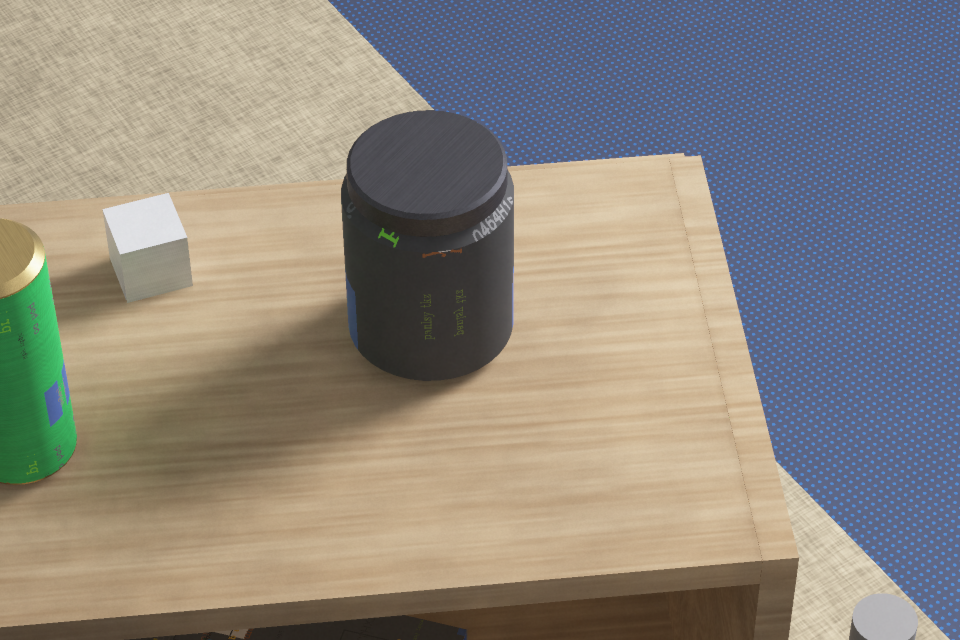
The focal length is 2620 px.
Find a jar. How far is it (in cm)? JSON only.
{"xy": [428, 245], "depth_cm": 123.2}
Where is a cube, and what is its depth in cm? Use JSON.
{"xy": [148, 247], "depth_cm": 132.2}
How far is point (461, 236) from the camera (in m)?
1.24
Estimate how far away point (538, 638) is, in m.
1.55
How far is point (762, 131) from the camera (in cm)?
311.6
